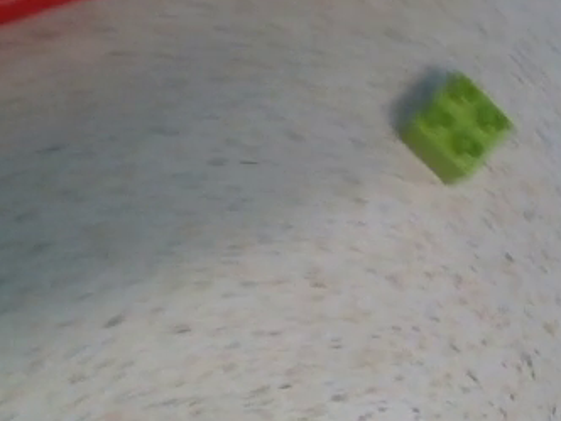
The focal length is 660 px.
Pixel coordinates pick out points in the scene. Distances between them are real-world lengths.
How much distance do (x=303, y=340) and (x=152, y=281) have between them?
0.198 feet

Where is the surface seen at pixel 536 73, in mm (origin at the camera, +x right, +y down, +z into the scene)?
(116, -62, 291)

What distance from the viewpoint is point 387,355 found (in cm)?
25.5

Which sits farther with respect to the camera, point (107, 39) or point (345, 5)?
point (345, 5)

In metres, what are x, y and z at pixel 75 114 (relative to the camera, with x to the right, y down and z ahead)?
(-0.075, -0.035, 0.252)

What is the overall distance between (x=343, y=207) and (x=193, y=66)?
0.08 metres

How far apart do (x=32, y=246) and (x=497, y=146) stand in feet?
0.62

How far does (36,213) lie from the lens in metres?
0.24

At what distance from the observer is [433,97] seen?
279 millimetres

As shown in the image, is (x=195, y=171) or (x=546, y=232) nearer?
(x=195, y=171)

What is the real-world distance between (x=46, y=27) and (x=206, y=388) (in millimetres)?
146

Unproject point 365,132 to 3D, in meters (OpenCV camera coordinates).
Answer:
(0.035, -0.032, 0.271)

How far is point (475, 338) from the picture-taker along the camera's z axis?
262 millimetres

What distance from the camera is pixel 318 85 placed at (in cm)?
27.1

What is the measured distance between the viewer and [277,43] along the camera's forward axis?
0.891 feet

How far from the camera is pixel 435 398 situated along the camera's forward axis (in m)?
0.25

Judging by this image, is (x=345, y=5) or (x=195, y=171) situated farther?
(x=345, y=5)

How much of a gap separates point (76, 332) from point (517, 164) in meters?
0.19

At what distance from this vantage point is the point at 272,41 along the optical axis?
0.27 metres

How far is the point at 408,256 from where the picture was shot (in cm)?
26.4

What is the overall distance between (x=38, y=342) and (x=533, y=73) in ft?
0.76
